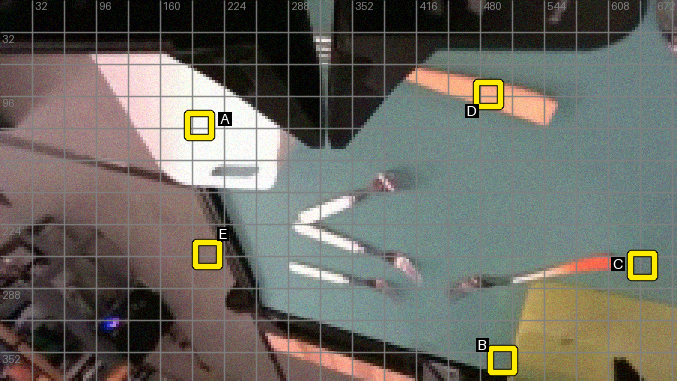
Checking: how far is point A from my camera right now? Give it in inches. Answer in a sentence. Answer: The range from the camera to point A is 15.7 in.
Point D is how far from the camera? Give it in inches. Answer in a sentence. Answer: Point D is at a depth of 10.9 in.
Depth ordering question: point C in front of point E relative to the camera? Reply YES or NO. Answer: YES
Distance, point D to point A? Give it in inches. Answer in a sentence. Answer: Measured in 3D, the distance from point D to point A is 11.1 in.
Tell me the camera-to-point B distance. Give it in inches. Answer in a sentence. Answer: Point B is at a depth of 19.2 in.
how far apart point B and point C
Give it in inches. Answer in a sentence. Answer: From point B to point C it is 9.2 in.
